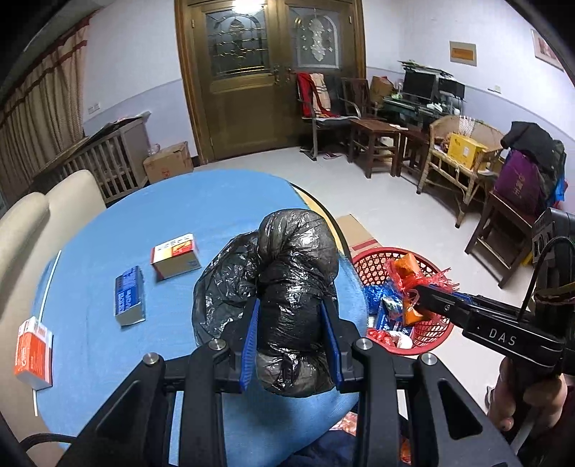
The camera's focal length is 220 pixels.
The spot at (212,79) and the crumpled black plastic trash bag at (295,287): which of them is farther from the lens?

The spot at (212,79), by depth.

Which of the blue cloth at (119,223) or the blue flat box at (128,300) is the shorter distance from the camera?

The nearer one is the blue flat box.

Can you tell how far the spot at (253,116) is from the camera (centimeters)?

It's about 227.2 cm away.

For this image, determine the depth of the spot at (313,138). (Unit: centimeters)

Around 202.9 cm.

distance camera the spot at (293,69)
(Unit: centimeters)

Maybe 196.1 cm.

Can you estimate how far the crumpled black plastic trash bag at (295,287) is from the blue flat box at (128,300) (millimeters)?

About 301 mm.

